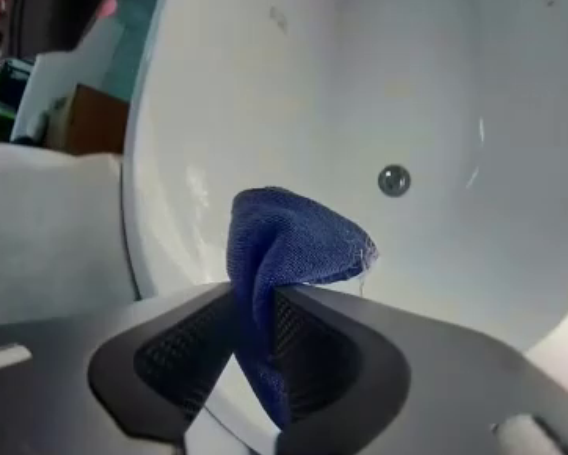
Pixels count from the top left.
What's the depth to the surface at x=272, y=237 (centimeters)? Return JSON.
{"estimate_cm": 11}

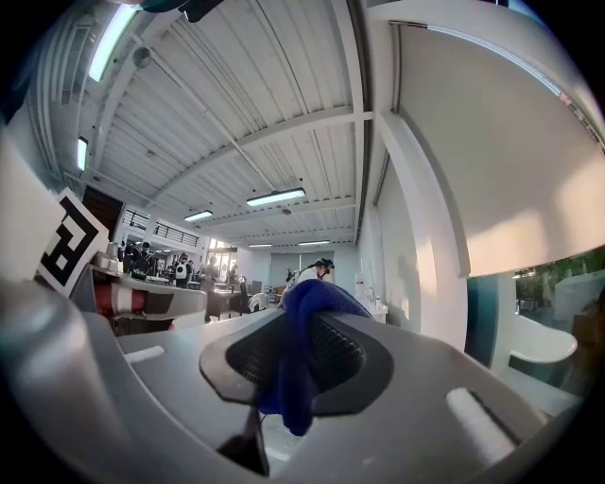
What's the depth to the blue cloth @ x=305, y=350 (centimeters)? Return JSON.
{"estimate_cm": 9}

